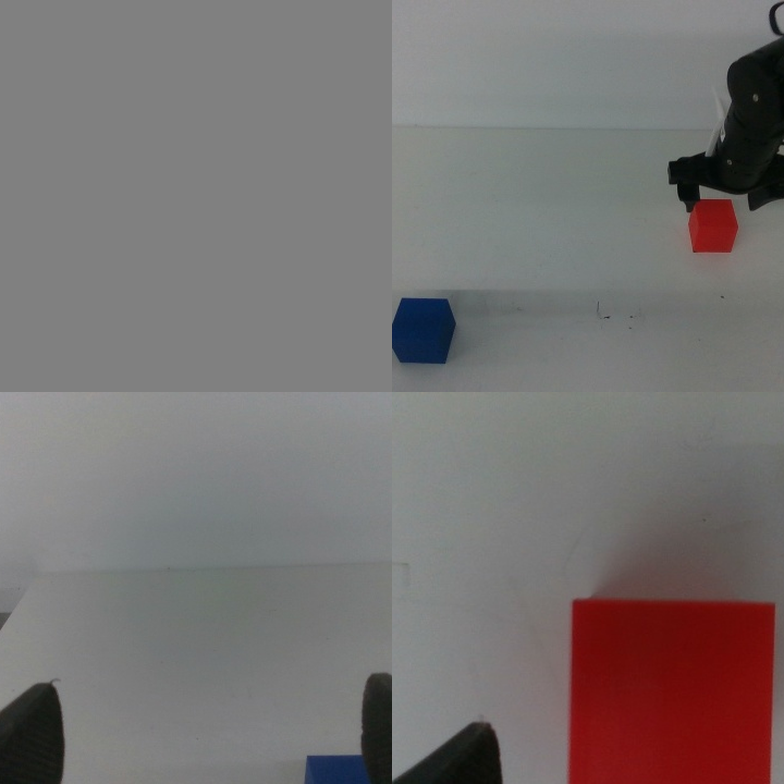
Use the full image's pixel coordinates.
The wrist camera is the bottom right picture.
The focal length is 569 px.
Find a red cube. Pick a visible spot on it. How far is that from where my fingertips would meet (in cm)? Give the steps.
Where the fingertips would meet: pixel (673, 769), depth ≈ 11.9 cm
Red cube: pixel (672, 705), depth ≈ 14.4 cm
Forward = object depth - fingertip depth = 14.4 - 11.9 = 2.5 cm
Right of the fingertips ≈ 0.1 cm
Down from the fingertips ≈ -0.9 cm
Distance = sqrt(forward^2 + right^2 + down^2) = sqrt(2.5^2 + 0.1^2 + (-0.9)^2) = 2.7 cm
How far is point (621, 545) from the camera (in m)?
0.180
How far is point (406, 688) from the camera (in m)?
0.182
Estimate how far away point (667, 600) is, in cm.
18.1
